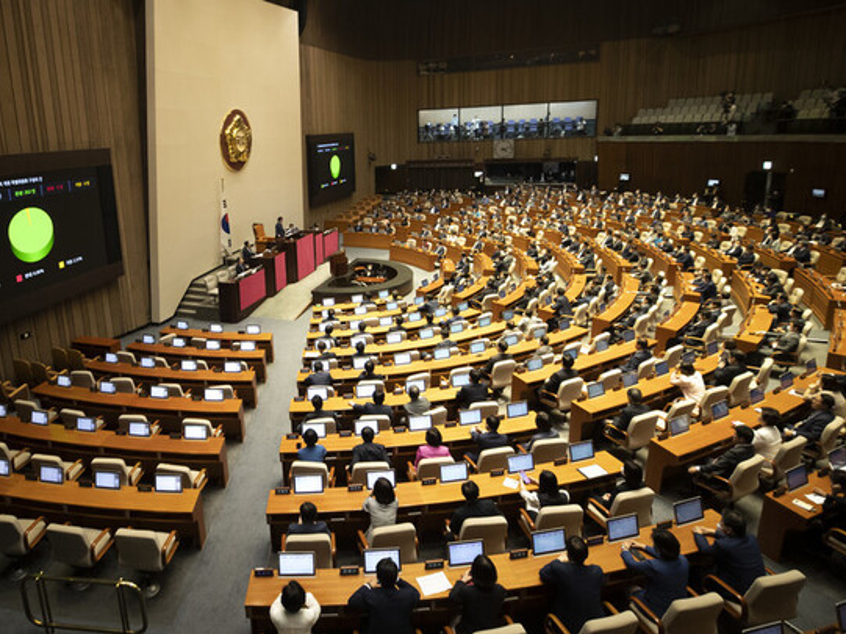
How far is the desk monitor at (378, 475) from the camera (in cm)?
658.2
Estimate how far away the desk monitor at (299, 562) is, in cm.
519.9
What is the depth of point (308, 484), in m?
6.59
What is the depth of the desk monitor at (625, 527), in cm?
555.1
